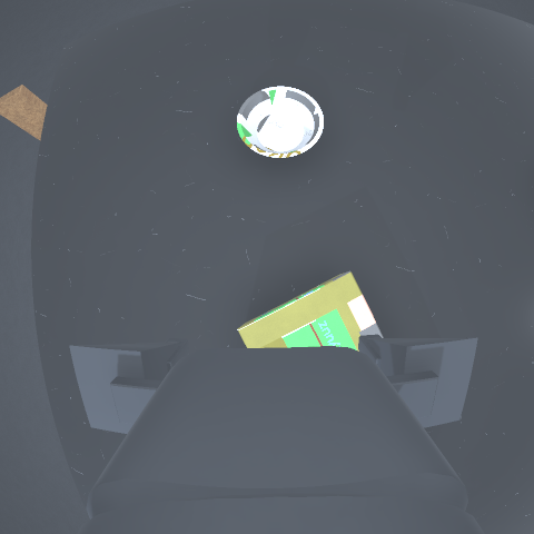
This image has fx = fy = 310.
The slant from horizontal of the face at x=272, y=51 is 0°.
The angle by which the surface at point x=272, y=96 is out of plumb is 30°.
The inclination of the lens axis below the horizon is 84°.
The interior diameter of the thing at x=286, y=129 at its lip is 7 centimetres.
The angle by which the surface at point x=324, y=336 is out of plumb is 90°.
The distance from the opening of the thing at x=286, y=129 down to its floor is 2 centimetres.
